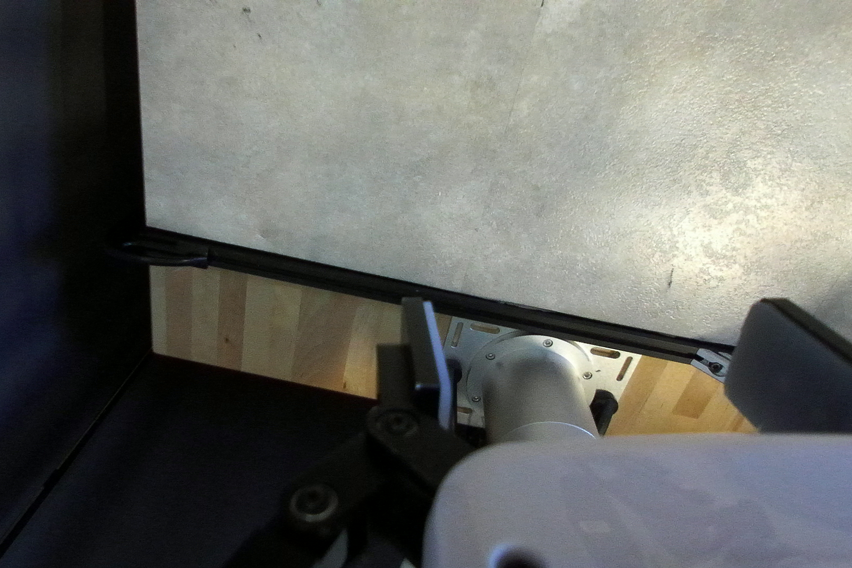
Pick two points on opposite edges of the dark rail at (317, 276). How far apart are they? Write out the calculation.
Actual size ≈ 55.1 cm
Opposite edges: (113, 238), (696, 349)
Size in the image = sqrt((696 - 113)^2 + (349 - 238)^2) = 593 px
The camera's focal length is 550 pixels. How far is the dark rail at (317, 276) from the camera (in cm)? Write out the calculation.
Depth = focal length * actual size / size in the image = 550 * 55.1 / 593 = 51.1 cm
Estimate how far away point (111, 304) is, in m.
0.805
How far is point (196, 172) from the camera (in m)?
0.494
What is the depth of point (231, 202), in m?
0.505
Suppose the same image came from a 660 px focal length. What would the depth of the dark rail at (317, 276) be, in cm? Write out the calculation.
Depth = focal length * actual size / size in the image = 660 * 55.1 / 593 = 61.3 cm
